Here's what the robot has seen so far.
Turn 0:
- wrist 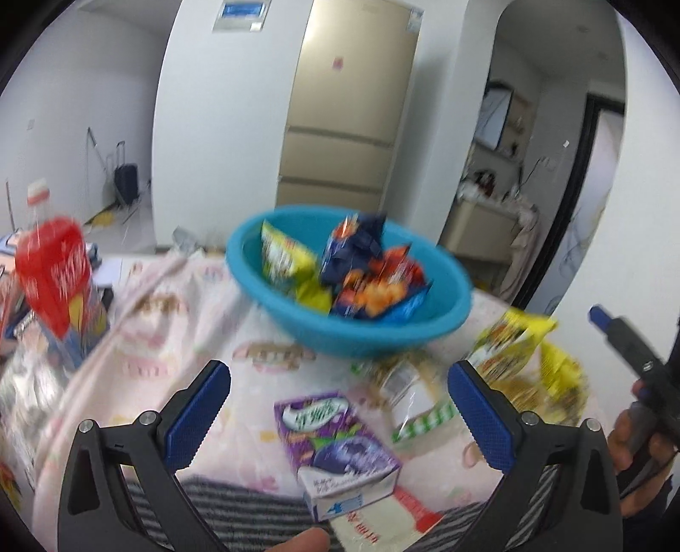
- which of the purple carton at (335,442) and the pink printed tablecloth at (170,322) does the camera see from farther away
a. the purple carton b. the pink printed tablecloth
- b.
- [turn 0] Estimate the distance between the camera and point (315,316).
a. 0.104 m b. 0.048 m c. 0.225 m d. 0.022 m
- c.
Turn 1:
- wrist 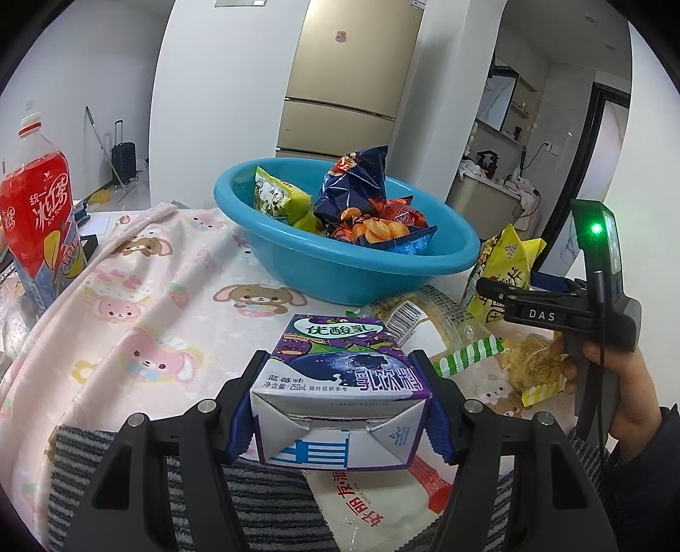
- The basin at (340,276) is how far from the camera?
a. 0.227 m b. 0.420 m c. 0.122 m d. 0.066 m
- a.
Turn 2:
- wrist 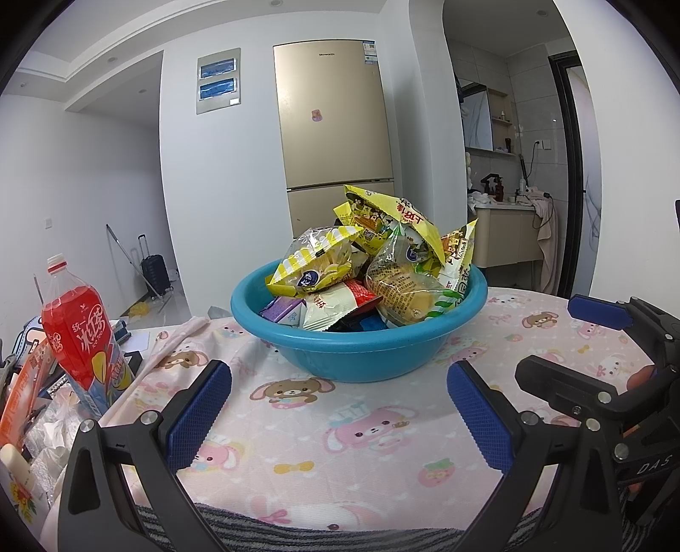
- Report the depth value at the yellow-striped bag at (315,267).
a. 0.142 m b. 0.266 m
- b.
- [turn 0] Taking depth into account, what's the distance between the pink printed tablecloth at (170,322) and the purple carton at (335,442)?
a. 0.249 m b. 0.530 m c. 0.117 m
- a.
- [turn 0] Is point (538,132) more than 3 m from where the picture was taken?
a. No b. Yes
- a.
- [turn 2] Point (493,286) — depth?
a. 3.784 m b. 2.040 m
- b.
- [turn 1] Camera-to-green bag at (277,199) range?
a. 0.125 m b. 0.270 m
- b.
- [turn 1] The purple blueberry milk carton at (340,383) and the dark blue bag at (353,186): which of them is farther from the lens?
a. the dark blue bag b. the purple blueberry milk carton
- a.
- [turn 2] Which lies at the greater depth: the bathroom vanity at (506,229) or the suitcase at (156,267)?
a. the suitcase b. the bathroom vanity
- a.
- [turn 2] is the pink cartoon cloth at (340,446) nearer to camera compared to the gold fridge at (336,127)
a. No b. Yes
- b.
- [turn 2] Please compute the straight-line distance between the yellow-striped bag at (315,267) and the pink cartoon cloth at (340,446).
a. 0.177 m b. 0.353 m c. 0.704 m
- a.
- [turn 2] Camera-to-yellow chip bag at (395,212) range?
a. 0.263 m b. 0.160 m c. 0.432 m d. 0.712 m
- a.
